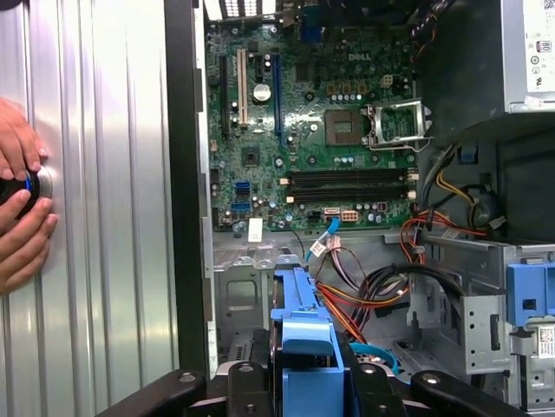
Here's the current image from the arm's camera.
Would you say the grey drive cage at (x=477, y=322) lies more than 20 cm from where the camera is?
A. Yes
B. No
A

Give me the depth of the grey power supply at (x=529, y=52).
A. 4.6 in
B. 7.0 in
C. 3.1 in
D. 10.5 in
D

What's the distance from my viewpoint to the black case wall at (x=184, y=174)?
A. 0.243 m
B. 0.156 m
A

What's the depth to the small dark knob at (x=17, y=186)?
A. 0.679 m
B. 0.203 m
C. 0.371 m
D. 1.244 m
C

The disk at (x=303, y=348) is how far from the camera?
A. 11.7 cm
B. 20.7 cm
A

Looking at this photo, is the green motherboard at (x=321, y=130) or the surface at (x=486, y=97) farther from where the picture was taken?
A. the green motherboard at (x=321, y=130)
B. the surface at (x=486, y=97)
A

